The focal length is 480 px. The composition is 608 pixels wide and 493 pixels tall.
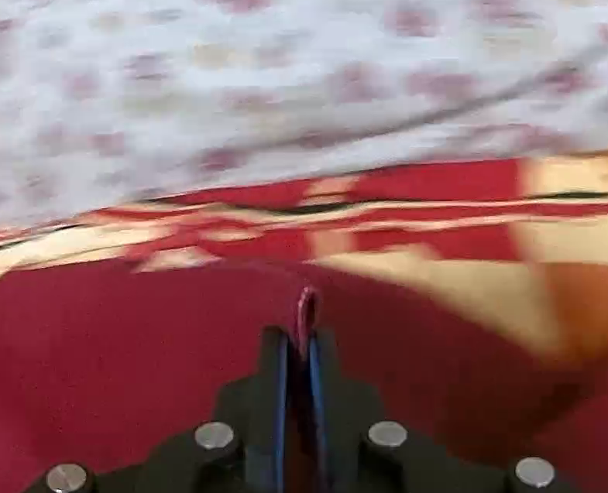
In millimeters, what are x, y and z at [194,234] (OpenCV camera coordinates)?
(-79, -8, 338)

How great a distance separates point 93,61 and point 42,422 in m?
0.286

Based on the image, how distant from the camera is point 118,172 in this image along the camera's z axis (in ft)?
1.213

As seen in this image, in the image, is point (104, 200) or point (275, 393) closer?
point (275, 393)

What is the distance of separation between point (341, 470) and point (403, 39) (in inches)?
11.22

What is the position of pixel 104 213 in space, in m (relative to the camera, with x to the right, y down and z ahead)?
(-0.172, -0.027, 0.385)

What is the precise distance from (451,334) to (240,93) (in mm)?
221

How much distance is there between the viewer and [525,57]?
27.6 cm

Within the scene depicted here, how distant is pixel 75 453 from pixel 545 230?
11.18 inches

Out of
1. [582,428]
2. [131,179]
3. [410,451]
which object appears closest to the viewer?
[410,451]

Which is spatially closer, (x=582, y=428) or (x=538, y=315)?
(x=582, y=428)

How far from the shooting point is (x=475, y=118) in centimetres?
30.3

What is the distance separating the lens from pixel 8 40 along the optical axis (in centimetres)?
35.6

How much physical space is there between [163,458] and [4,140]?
0.427m

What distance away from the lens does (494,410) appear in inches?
6.27

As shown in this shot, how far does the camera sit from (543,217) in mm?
278

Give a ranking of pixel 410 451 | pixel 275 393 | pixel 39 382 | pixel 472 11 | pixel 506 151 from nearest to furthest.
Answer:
pixel 410 451 < pixel 275 393 < pixel 39 382 < pixel 472 11 < pixel 506 151

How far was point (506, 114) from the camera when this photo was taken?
29.9 cm

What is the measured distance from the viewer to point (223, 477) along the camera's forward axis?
7.4 cm

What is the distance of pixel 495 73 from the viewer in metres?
0.282

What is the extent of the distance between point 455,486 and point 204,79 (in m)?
0.318

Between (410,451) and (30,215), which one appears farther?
(30,215)

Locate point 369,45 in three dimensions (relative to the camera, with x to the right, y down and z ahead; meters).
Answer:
(0.044, -0.134, 0.296)
